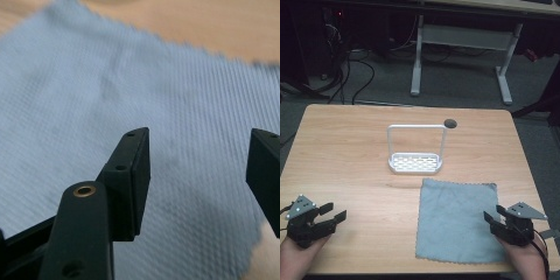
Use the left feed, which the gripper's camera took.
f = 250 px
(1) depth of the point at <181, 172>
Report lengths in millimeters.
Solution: 146 mm.
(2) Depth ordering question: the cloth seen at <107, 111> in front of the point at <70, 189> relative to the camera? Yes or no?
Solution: No.
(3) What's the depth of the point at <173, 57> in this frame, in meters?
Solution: 0.193 m.
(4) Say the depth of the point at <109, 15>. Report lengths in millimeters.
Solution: 237 mm.
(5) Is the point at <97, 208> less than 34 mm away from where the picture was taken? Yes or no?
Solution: No.
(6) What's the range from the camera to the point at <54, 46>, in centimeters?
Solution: 21.7 cm.
